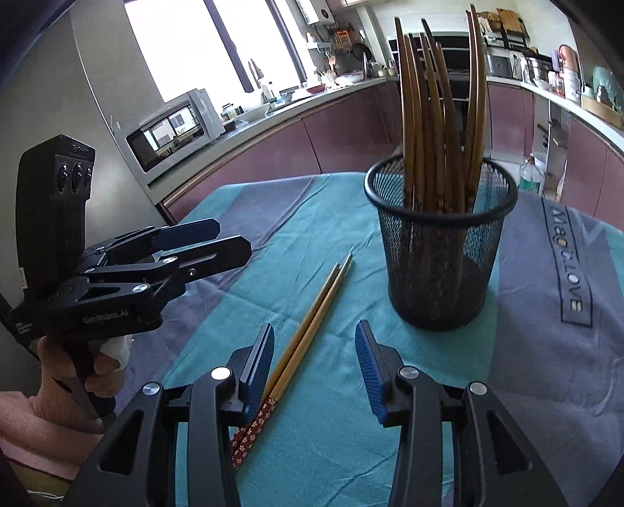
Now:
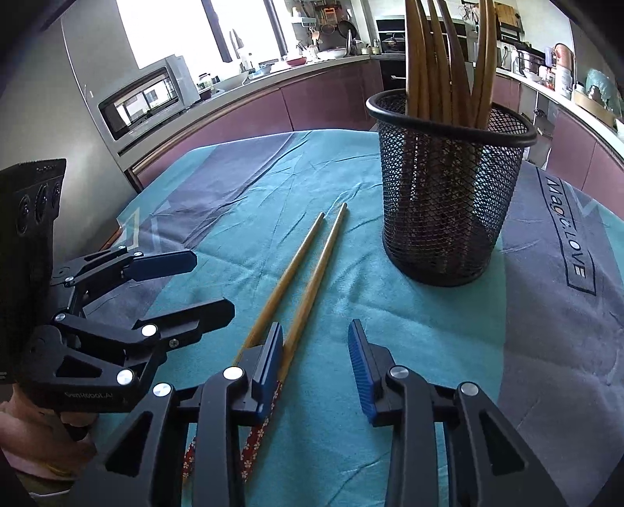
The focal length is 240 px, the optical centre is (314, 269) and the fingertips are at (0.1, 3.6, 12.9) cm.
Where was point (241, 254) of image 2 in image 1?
[268, 299]
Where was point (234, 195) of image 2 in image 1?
[261, 241]
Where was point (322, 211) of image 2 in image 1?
[338, 261]
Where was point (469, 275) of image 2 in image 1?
[461, 320]
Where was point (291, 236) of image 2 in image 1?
[311, 284]
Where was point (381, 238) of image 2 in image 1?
[386, 287]
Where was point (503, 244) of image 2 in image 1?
[498, 287]
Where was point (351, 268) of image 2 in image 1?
[360, 315]
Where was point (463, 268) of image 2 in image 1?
[456, 314]
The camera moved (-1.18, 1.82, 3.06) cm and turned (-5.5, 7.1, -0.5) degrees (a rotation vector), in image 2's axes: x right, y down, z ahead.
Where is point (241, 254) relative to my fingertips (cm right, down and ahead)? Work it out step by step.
In image 1: (268, 299)
Lens distortion: small
With the camera's turn undone = (268, 299) rotated by (5.5, -7.1, 0.5) degrees = (237, 276)
Parallax in y = 276 - 254 = 22 px
Pixels from centre = 276 - 269 = 7 px
Depth = (focal length · move down - pixels from centre · move ahead) / parallax = (240 · 1.82 - 7 · 3.06) / 22 = (436.8 - 21.42) / 22 = 415.38 / 22 = 18.9 cm
Right of the camera ≈ -5.9 cm
Down from the camera ≈ -1.2 cm
Offset = (right, down, depth) - fingertips = (-5.9, -1.2, 18.9) - (0.1, 3.6, 12.9) = (-6.0, -4.8, 6.0) cm
Between the fingers? no
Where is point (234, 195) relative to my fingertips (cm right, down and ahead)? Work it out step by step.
In image 1: (261, 241)
Lens distortion: too large to triangulate
Depth ≈ 24.3 cm
Right of the camera ≈ -8.7 cm
Down from the camera ≈ -8.1 cm
Offset = (right, down, depth) - fingertips = (-8.7, -8.1, 24.3) - (0.1, 3.6, 12.9) = (-8.8, -11.7, 11.4) cm
Between the fingers? no
